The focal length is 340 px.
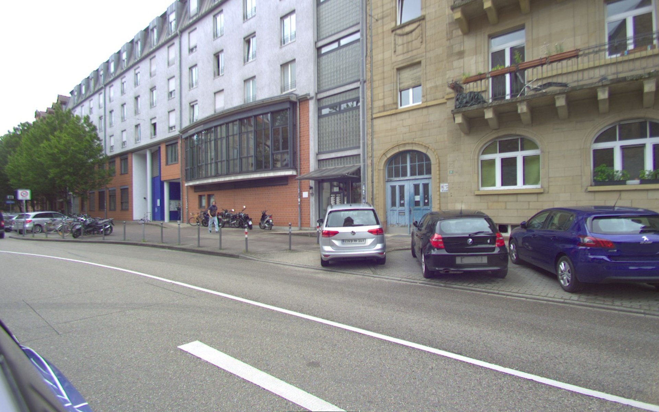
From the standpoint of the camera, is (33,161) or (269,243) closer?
(269,243)

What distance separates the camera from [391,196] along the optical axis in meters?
15.8

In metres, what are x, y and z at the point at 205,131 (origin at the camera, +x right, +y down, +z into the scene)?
(-8.37, -5.00, 24.09)

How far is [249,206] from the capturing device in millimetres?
22206

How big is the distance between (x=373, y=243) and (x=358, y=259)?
1.77 ft

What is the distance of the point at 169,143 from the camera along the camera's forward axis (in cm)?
2945

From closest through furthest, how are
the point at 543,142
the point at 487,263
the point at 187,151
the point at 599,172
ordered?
the point at 487,263 < the point at 599,172 < the point at 543,142 < the point at 187,151

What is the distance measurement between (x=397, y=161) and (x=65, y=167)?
30934mm

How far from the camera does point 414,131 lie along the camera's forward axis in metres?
14.6

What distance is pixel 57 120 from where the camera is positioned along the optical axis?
127ft

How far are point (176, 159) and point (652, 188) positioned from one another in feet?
96.2

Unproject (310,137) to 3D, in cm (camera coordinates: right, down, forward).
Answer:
(-78, -358, 1866)

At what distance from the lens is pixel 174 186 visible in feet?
106

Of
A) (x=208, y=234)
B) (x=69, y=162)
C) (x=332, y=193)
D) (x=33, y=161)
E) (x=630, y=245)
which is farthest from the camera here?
(x=33, y=161)

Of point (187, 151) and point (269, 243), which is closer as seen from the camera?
point (269, 243)

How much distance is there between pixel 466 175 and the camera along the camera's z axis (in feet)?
42.2

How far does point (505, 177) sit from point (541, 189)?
4.24ft

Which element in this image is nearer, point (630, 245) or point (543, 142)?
point (630, 245)

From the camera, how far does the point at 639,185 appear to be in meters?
9.70

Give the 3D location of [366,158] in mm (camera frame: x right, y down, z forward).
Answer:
(1990, -2132, 16294)

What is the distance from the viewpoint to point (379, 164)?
15.8 meters

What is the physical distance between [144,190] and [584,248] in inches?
1504

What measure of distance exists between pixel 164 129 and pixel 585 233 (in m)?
31.4
